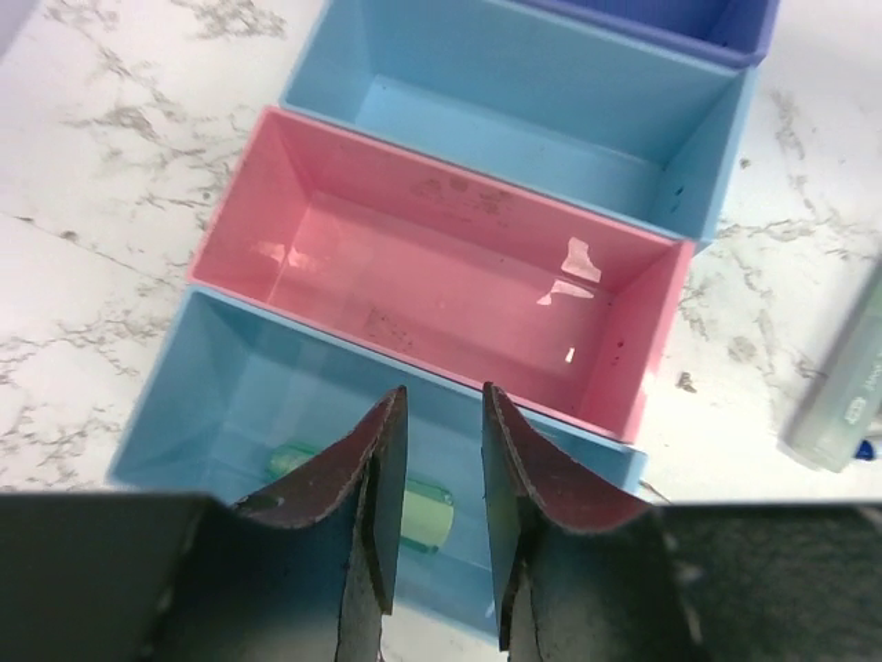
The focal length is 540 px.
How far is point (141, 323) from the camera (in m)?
0.265
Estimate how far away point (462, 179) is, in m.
0.200
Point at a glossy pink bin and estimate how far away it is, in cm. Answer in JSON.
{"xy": [476, 279], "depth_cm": 26.0}
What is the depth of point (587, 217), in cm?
19.2
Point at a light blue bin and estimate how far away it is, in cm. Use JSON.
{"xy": [616, 124], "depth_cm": 25.2}
